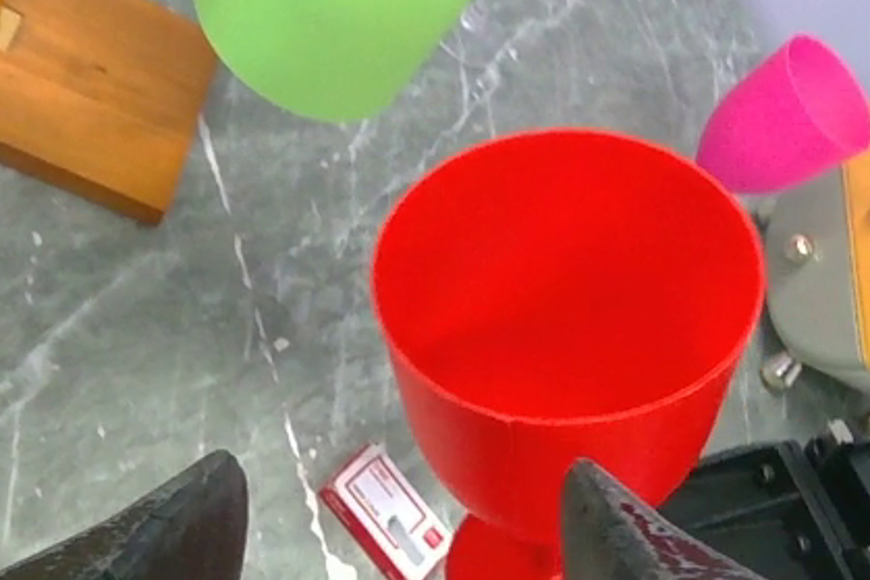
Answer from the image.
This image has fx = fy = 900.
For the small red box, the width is 39 mm.
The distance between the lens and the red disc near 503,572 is 314 mm.
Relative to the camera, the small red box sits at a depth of 455 mm.
